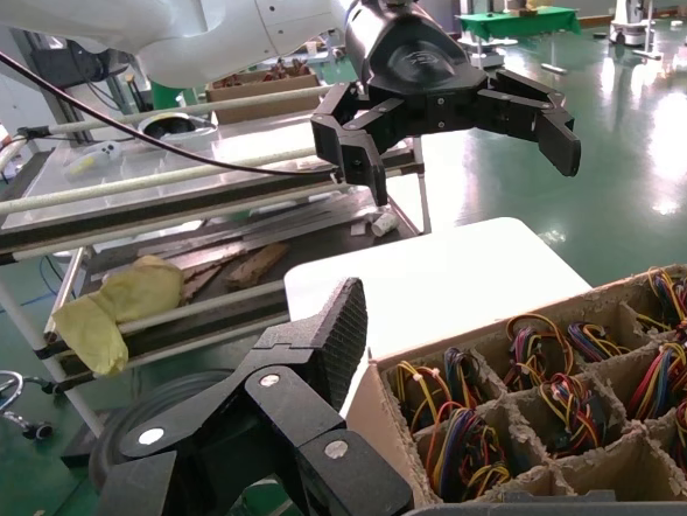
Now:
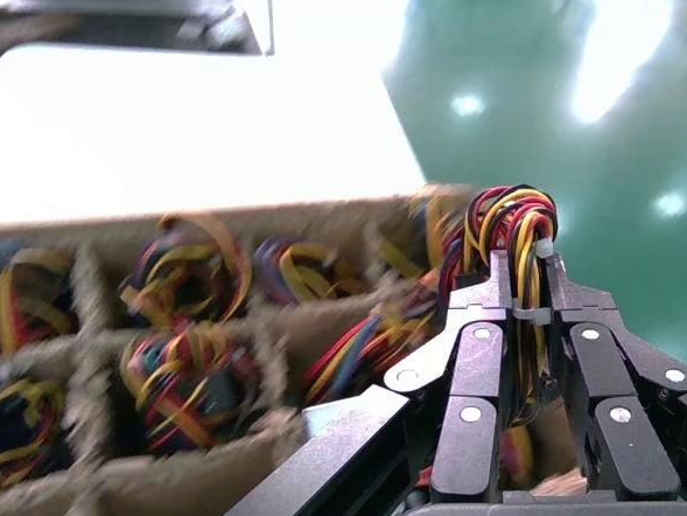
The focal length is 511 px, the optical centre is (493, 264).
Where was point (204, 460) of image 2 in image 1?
[607, 450]
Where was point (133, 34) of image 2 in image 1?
[321, 244]
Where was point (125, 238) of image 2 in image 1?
[490, 339]
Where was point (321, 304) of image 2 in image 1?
[621, 355]
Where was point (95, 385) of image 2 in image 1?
[523, 420]
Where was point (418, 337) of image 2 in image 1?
out of view
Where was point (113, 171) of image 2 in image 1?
[382, 331]
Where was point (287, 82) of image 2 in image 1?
[464, 242]
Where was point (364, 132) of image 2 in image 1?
[533, 262]
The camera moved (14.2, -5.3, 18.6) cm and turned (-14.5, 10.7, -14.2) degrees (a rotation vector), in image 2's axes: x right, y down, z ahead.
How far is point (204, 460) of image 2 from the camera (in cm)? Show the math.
Match in image 1: (607, 450)
Lens distortion: small
With the camera's turn undone = (607, 450) rotated by (14.5, -10.7, 14.2) degrees = (477, 321)
Parallax in x = 477 − 204 = 273 px
Pixels from centre = 477 − 493 = -16 px
Depth = (focal length × move right − pixels from centre × move ahead) ÷ parallax = (511 × 14.2 − (-16) × 18.6) ÷ 273 = (7256.2 − (-297.6)) ÷ 273 = 7553.8 ÷ 273 = 27.7 cm
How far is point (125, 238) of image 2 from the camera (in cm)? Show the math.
Match in image 1: (490, 339)
Lens distortion: small
With the camera's turn undone = (490, 339) rotated by (14.5, -10.7, 14.2) degrees = (391, 195)
Parallax in x = 391 − 125 = 266 px
Pixels from centre = 391 − 493 = -102 px
Depth = (focal length × move right − pixels from centre × move ahead) ÷ parallax = (511 × 14.2 − (-102) × 18.6) ÷ 266 = (7256.2 − (-1897.2)) ÷ 266 = 9153.4 ÷ 266 = 34.4 cm
